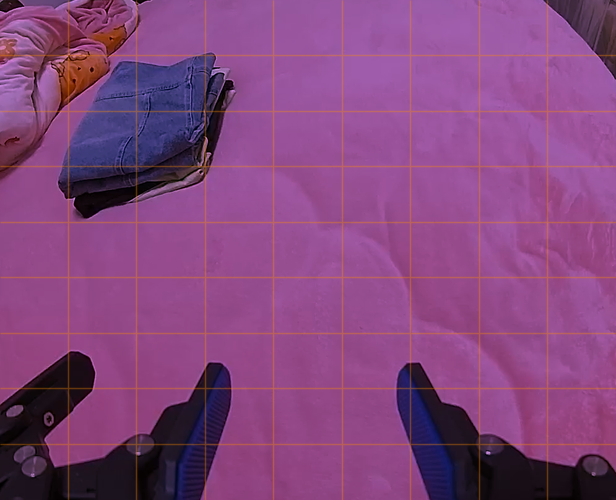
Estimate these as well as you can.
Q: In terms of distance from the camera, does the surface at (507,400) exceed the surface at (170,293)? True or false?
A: False
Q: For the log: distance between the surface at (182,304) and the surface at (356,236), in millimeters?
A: 221 mm
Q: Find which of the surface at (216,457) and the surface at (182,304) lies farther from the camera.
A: The surface at (182,304)
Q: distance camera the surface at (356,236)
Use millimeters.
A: 433 mm
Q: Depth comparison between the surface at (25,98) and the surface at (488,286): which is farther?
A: The surface at (25,98)
